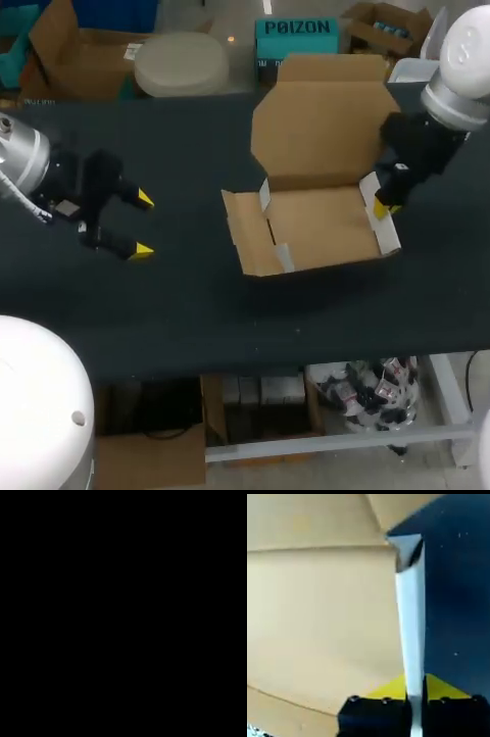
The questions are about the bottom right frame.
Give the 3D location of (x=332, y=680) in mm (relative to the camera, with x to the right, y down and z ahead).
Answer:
(-26, 44, 152)

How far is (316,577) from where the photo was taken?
0.107m

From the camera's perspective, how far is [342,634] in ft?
0.403

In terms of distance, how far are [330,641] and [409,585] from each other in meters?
0.076

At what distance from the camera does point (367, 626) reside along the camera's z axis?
0.115 m

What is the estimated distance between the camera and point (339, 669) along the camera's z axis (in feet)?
0.466

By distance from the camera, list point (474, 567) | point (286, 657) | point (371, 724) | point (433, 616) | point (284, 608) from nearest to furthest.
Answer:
point (371, 724), point (284, 608), point (286, 657), point (474, 567), point (433, 616)

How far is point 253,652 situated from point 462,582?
0.599 feet

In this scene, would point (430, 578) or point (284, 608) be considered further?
point (430, 578)

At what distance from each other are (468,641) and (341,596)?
126mm

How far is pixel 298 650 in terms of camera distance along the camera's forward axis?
144 mm

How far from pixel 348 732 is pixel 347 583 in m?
0.063

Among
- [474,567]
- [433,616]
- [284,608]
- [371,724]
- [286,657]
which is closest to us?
[371,724]

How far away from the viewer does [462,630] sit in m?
0.185

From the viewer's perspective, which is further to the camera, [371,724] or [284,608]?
[284,608]

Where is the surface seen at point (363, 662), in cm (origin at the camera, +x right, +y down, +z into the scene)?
(-0.3, 2.7, 13.1)

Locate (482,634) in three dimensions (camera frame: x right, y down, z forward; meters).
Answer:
(0.094, 0.018, 0.175)

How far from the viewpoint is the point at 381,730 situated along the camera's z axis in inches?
2.71

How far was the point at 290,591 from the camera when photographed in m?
0.116

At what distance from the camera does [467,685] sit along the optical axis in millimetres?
185

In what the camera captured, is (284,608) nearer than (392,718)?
No

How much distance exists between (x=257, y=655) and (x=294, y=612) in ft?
0.233
